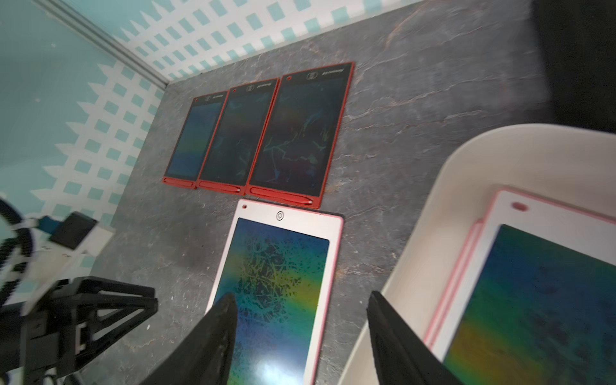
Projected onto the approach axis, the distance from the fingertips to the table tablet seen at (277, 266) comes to 157 mm.
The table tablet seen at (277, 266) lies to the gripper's left.
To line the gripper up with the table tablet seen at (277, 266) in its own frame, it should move 38 mm left and 135 mm down.
